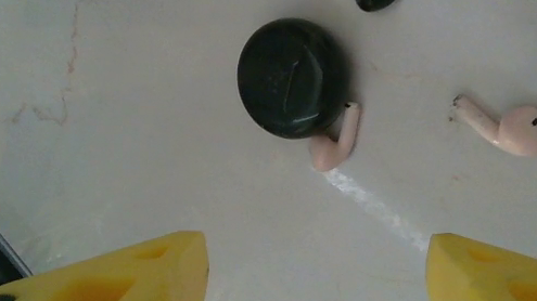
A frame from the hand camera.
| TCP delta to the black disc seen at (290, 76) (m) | left: 0.010, up: 0.007, forward: 0.082 |
